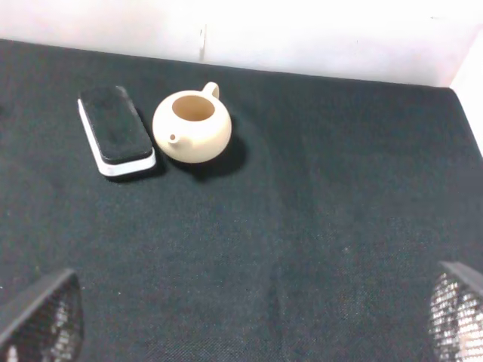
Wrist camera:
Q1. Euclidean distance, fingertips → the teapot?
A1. 362 millimetres.

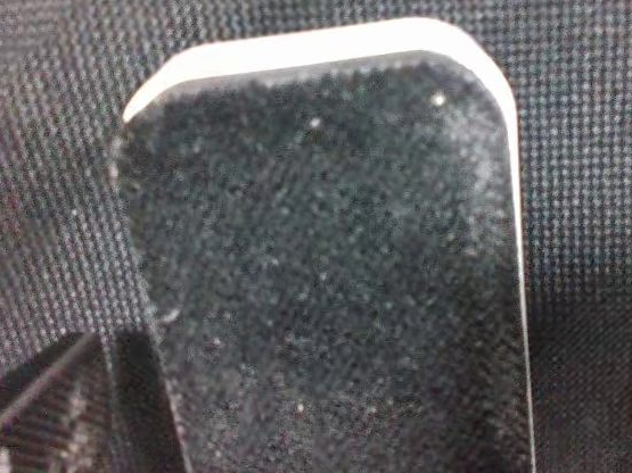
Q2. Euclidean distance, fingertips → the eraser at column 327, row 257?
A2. 34 millimetres.

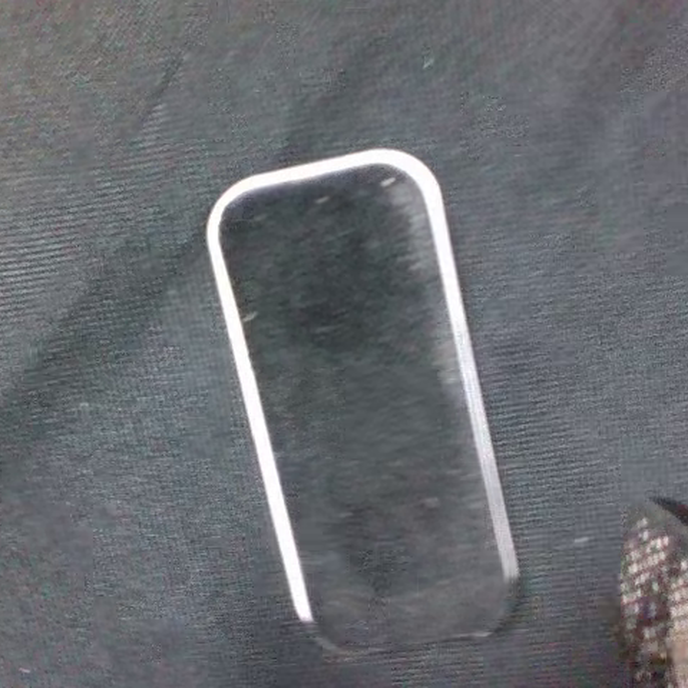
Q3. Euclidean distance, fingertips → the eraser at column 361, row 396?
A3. 117 millimetres.

